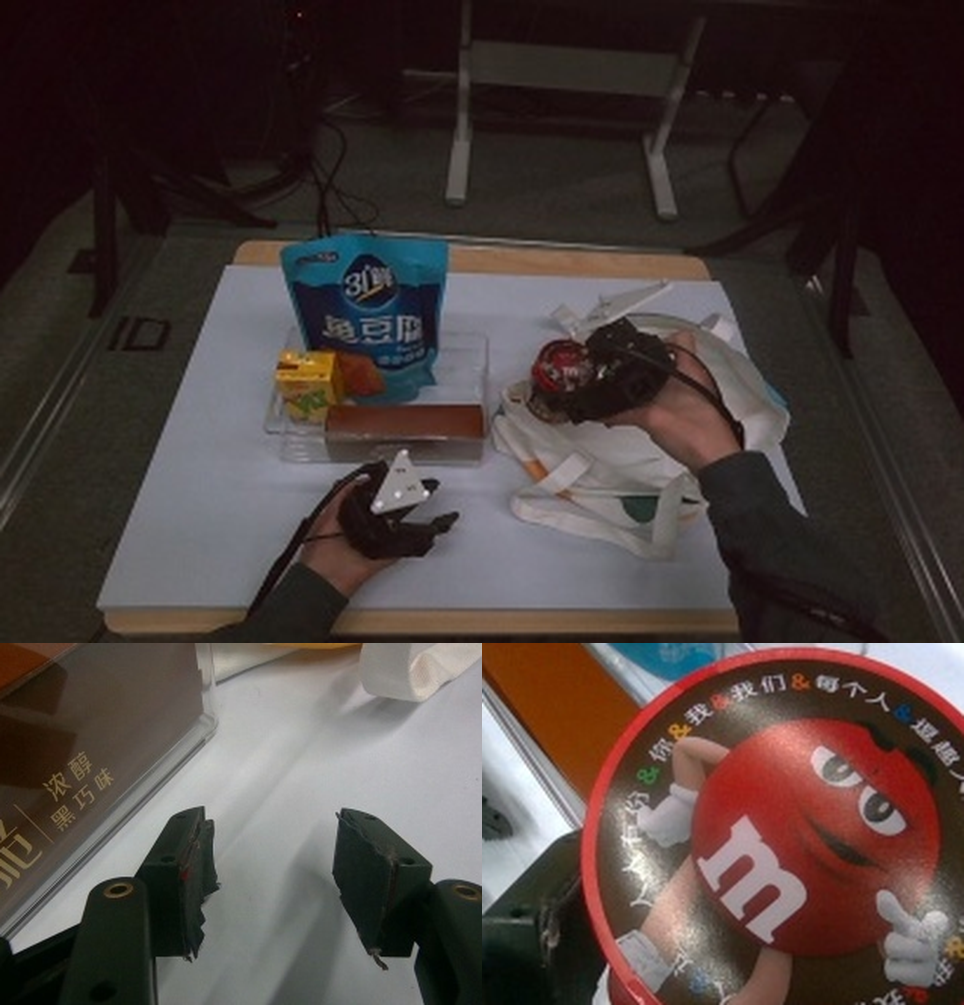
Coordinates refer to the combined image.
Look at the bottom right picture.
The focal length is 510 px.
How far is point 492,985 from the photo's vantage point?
0.072 meters

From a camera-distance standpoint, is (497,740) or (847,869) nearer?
(847,869)

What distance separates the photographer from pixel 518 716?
0.789 ft

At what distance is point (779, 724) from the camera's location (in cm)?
8.3

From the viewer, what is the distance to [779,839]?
78 mm

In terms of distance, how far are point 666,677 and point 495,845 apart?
14.0cm

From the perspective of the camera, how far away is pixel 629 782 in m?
0.080

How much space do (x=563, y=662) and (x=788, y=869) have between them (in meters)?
0.214

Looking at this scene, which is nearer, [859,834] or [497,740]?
[859,834]

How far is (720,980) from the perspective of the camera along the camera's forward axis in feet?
0.235

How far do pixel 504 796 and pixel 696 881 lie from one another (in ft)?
0.817

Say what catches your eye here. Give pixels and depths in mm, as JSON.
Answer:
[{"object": "tin", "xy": [803, 865], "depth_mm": 77}]

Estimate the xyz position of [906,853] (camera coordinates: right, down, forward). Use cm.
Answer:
(2.8, 0.5, 7.8)

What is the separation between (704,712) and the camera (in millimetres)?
83

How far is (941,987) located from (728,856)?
0.036m

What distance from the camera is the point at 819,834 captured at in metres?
0.078

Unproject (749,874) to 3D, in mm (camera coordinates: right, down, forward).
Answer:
(4, 8, 77)
